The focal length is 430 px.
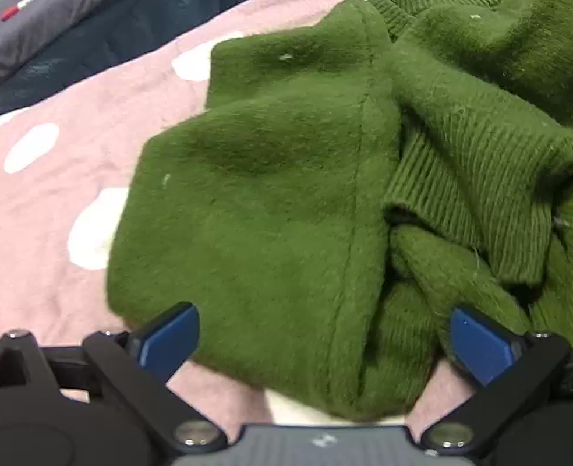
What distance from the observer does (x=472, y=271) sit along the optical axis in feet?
0.53

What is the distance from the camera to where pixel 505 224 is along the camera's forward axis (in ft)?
0.50

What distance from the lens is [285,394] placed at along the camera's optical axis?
0.578 ft

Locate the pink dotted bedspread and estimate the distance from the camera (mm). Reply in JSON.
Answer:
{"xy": [27, 190], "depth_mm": 326}

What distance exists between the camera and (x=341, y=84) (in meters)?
0.23

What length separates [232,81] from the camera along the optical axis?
0.882ft

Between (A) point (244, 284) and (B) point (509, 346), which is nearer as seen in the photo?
(B) point (509, 346)

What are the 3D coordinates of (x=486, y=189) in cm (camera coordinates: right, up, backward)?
(7.9, 1.7, -15.9)

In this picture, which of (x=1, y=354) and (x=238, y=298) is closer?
(x=1, y=354)

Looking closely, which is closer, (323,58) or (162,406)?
(162,406)

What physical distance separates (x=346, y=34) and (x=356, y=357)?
0.20 metres

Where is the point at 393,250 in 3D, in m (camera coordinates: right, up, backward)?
(0.046, -0.008, -0.183)

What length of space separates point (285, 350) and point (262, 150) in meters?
0.10

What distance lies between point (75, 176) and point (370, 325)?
26.2 centimetres

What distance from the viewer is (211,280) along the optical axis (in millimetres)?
204

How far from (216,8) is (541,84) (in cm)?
73.0

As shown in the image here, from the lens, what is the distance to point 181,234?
218 millimetres

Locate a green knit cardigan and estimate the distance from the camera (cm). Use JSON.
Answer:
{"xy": [307, 190], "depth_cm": 21.0}

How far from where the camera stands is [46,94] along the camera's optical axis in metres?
0.84
